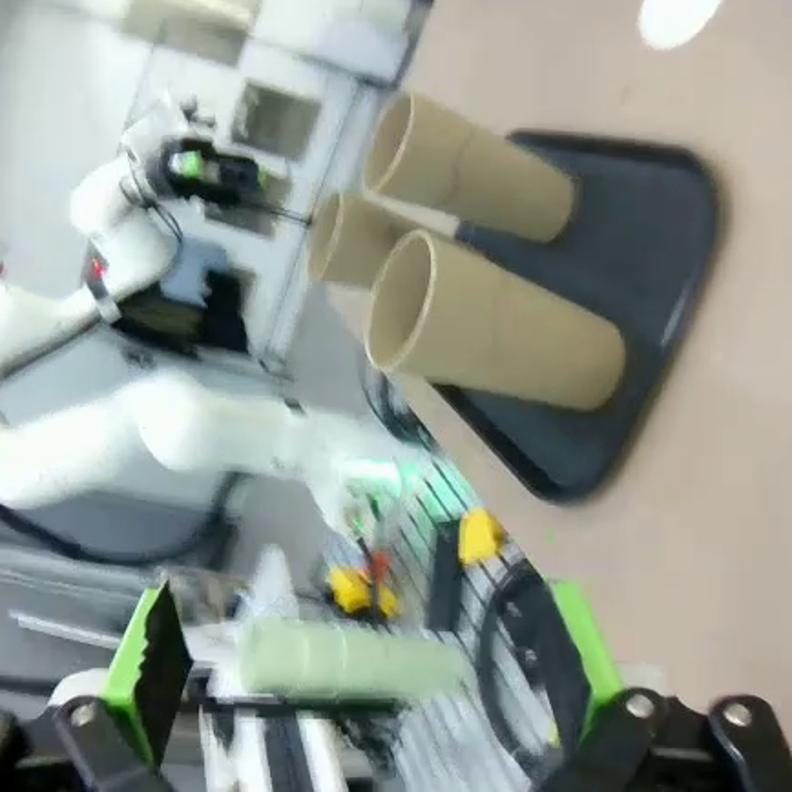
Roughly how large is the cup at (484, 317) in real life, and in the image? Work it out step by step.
Actual size ≈ 16.7 cm
Endpoints: (373, 295), (622, 345)
Apparent size = √((622 − 373)² + (345 − 295)²) = 254 px
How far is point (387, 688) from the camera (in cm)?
70.2
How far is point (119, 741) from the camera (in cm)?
8.4
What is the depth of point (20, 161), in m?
3.477
